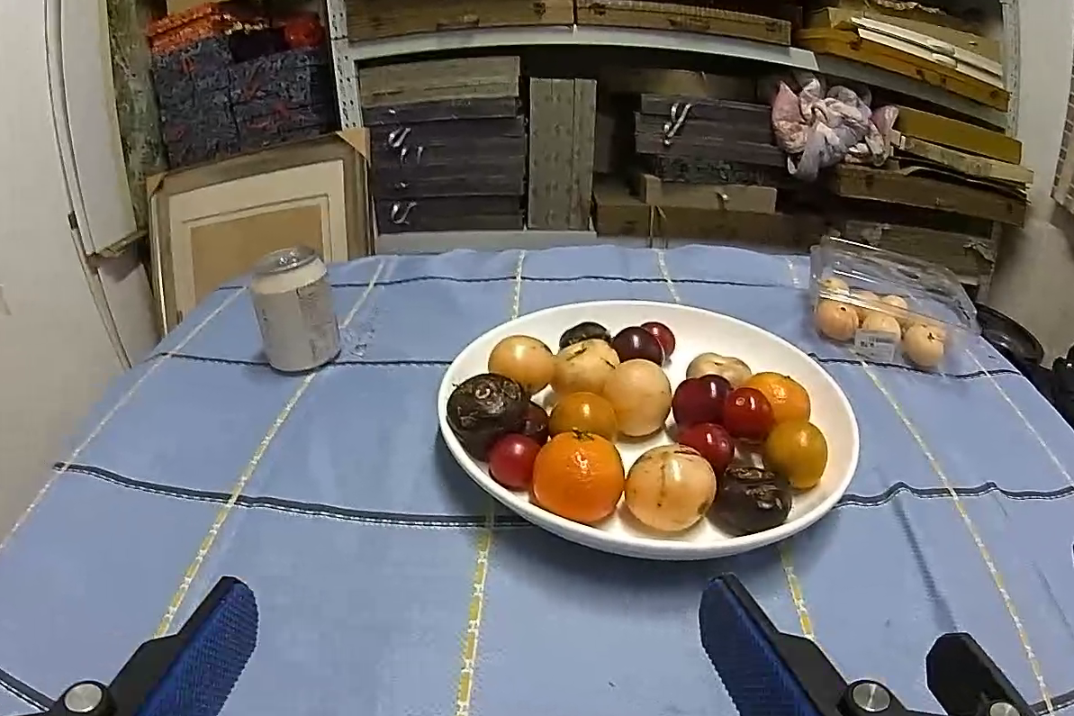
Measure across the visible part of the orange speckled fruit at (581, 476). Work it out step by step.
Actual size ≈ 4.4 cm
Edge pixels: (535, 465), (623, 487)
Size in the image = sqrt((623 - 535)^2 + (487 - 465)^2) = 91 px
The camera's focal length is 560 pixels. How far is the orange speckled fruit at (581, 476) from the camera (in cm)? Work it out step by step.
Depth = focal length * actual size / size in the image = 560 * 4.4 / 91 = 27.1 cm
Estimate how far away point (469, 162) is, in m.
1.261
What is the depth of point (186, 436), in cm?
36.9
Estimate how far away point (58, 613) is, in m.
0.234
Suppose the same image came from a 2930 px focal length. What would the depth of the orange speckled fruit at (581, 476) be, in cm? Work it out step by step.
Depth = focal length * actual size / size in the image = 2930 * 4.4 / 91 = 141.7 cm
